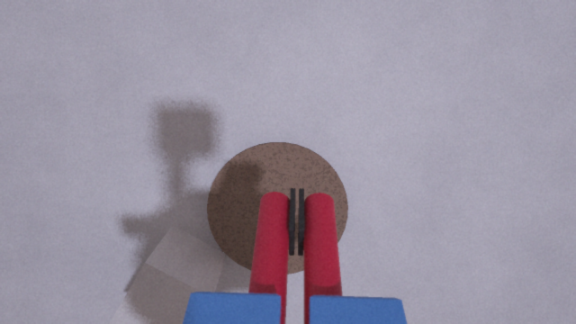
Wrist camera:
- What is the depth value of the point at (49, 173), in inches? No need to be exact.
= 9
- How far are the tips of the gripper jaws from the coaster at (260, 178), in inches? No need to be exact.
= 5
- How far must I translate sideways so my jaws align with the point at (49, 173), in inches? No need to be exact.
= 6 left
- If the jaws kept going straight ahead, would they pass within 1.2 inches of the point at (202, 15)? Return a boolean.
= false
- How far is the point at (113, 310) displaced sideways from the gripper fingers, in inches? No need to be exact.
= 5 left
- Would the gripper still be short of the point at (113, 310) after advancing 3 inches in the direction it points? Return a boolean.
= false
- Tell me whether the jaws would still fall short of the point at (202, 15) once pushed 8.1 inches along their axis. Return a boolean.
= false
